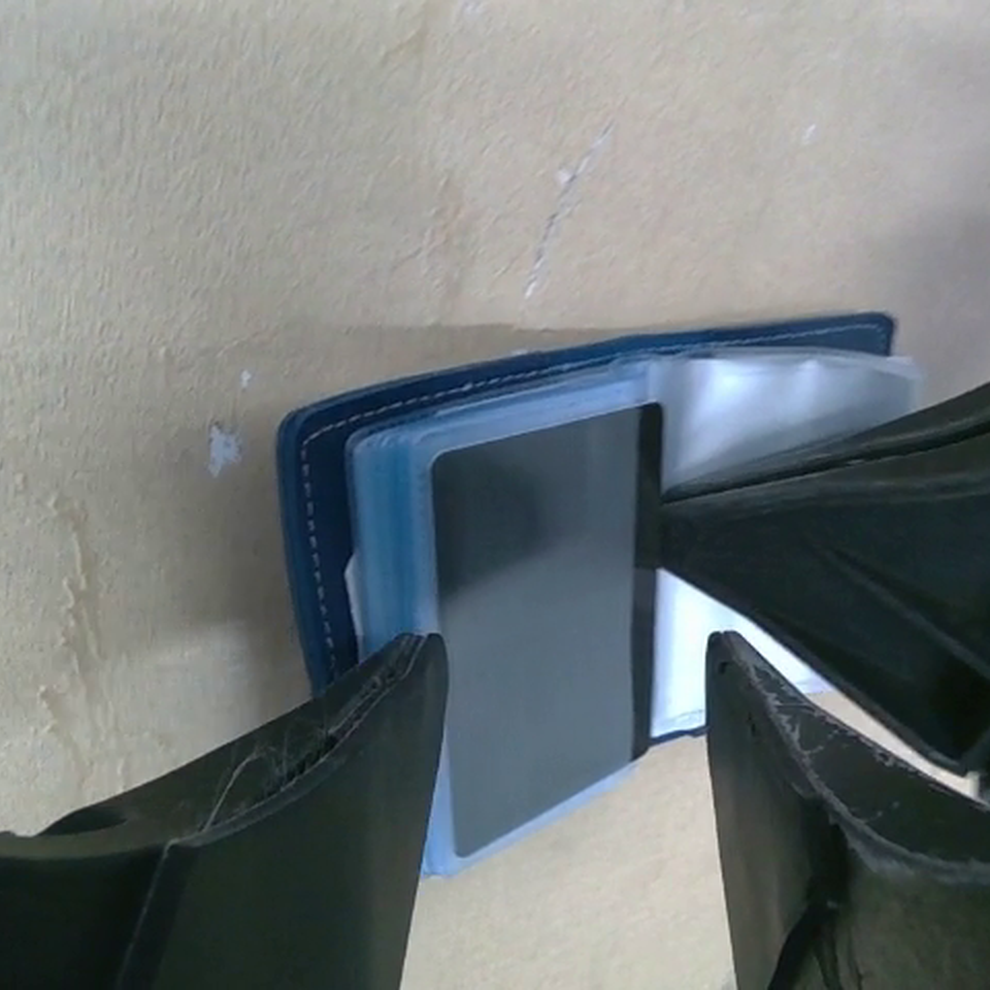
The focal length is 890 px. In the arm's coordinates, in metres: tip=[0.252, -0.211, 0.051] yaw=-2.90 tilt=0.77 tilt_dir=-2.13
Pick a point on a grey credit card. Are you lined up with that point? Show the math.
Grey credit card: pixel (543, 496)
Going straight down, the gripper lands at: (511, 607)
Error right in the picture ≈ 0.008 m
Error up in the picture ≈ 0.020 m
Picture right, in the arm's axes = (cos(yaw), sin(yaw)) = (cos(-2.90), sin(-2.90)) = (-0.971, -0.239)
Picture up, in the arm's axes = (-sin(yaw), cos(yaw)) = (0.239, -0.971)
Move = error right * picture right + error up * picture up = 0.008 * (-0.971, -0.239) + 0.020 * (0.239, -0.971) = (-0.003, -0.021) m
New position = tip + move = (0.252, -0.211) + (-0.003, -0.021) = (0.249, -0.232) m
Distance to move = sqrt((-0.003)^2 + (-0.021)^2) = 0.021 m
Lined up (within 0.02 m)? 0.021 >= 0.02, so no
